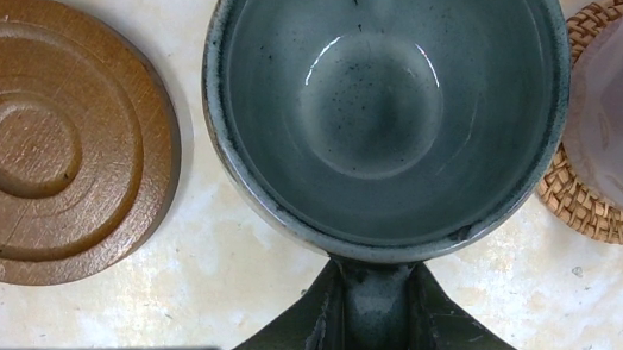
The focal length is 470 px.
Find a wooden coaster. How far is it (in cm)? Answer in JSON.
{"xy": [86, 133], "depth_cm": 17.7}
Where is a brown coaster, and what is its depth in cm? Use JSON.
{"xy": [579, 207], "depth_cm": 19.9}
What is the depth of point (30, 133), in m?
0.18
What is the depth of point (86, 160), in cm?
17.9
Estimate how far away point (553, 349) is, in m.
0.21
